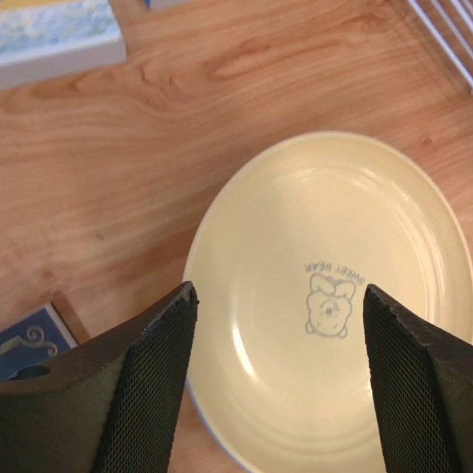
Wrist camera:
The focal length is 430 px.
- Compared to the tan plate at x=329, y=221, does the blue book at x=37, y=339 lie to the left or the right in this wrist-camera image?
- left
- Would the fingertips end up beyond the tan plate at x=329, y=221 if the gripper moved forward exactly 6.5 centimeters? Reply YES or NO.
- NO
